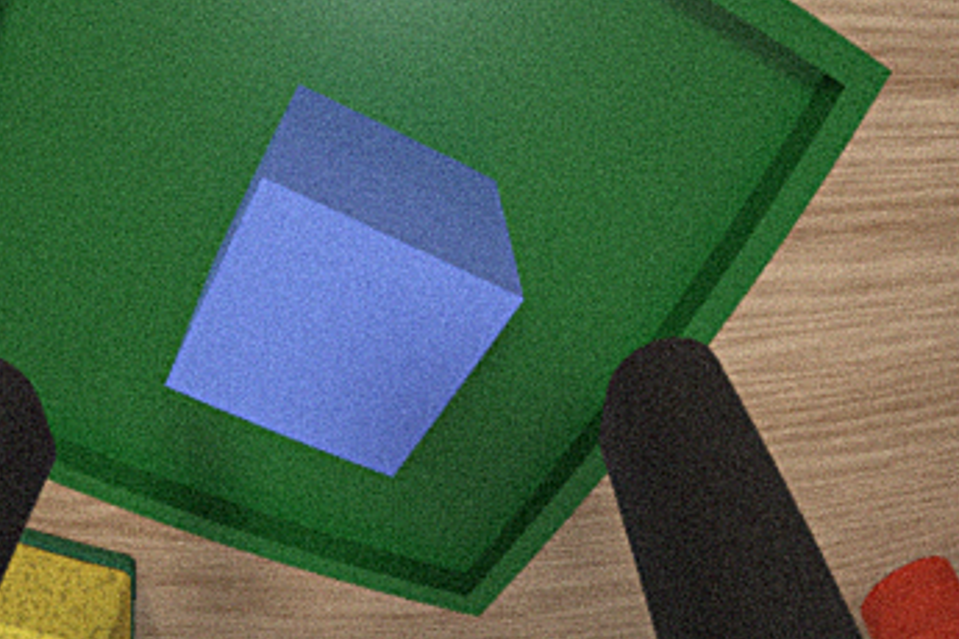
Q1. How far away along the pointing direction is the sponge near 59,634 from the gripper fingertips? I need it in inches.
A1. 1.9

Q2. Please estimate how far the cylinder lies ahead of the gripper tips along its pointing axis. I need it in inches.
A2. 1.9

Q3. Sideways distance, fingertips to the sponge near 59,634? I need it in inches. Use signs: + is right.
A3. -3.2

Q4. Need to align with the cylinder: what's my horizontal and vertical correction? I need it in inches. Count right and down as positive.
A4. (7.4, 5.9)

